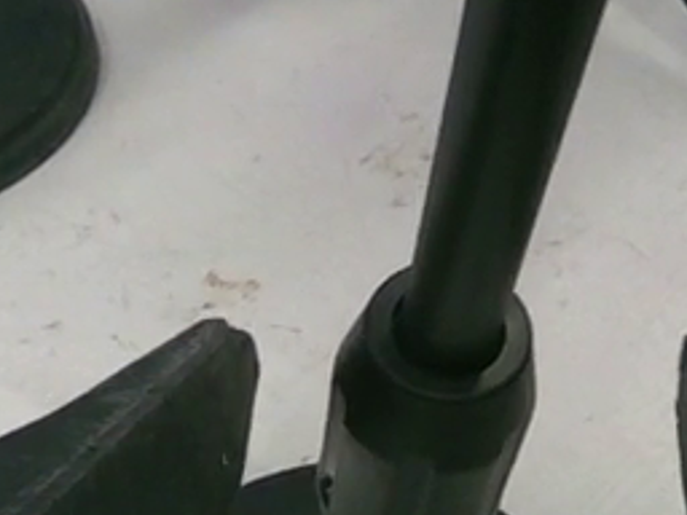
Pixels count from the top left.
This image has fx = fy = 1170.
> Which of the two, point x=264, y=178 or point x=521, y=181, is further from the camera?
Point x=264, y=178 is further away.
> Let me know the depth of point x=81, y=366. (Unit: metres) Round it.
Somewhere near 0.31 m.
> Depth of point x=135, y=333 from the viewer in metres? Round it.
Somewhere near 0.32 m.
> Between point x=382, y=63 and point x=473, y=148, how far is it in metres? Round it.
About 0.28 m apart.
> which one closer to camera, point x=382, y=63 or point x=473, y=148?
I'd say point x=473, y=148.
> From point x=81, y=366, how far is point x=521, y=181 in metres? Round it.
The distance is about 0.23 m.
